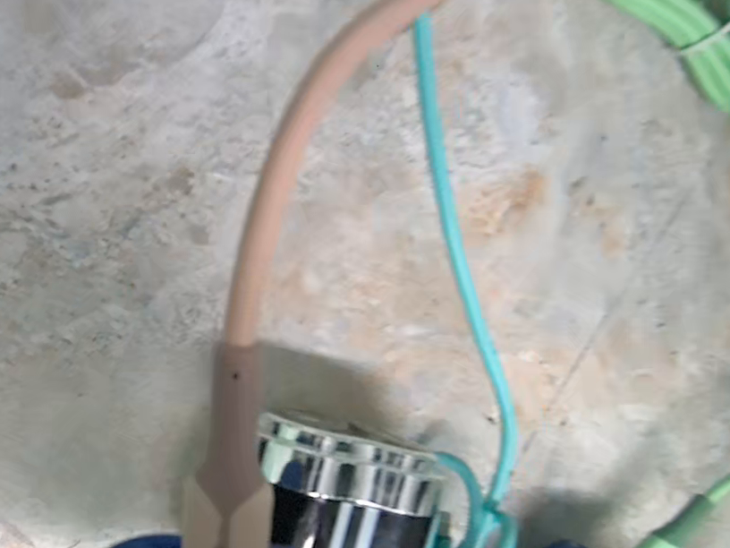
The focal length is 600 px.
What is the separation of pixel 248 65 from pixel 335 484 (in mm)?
103

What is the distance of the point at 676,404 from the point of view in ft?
0.75

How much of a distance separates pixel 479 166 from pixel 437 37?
0.115 ft

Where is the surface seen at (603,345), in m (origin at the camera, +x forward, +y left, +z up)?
(0.216, -0.072, -0.024)

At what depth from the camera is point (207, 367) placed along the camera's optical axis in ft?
0.52

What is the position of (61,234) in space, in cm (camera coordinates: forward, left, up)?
(14.2, 7.7, 1.0)

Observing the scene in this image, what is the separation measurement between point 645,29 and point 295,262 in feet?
0.41

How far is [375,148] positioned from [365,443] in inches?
3.03

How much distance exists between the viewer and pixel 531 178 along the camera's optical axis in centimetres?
20.2

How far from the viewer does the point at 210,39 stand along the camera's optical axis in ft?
0.52

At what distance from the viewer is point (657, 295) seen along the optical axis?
22.4cm

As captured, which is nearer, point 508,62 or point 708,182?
point 508,62

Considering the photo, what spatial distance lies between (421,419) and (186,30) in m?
0.12

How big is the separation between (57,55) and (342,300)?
0.10 meters

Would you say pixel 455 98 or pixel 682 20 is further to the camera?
pixel 682 20

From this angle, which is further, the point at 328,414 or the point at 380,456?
the point at 328,414

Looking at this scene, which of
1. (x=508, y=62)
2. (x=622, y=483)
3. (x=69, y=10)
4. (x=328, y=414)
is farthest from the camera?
(x=622, y=483)

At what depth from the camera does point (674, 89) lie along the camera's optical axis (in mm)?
224

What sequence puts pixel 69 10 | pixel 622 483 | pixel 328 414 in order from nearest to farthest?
1. pixel 69 10
2. pixel 328 414
3. pixel 622 483

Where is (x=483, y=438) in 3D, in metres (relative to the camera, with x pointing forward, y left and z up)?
(0.197, -0.035, -0.049)

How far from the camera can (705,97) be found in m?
0.23

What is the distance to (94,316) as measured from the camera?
0.14 m

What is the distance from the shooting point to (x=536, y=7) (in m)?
0.20
